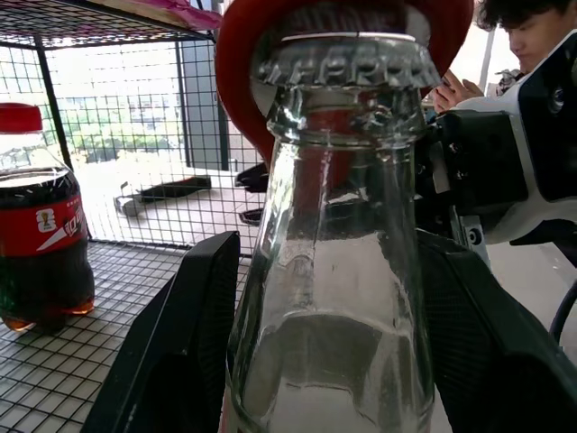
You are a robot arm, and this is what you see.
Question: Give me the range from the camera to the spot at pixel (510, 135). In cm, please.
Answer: Around 14.4 cm.

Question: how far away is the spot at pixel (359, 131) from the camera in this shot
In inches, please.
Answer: Around 2.8 in.

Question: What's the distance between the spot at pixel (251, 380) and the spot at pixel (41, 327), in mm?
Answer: Around 264 mm.

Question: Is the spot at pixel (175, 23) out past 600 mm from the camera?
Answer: No.

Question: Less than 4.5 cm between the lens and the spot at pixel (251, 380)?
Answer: No.

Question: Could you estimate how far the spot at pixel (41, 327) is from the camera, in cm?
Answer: Around 26.2 cm.

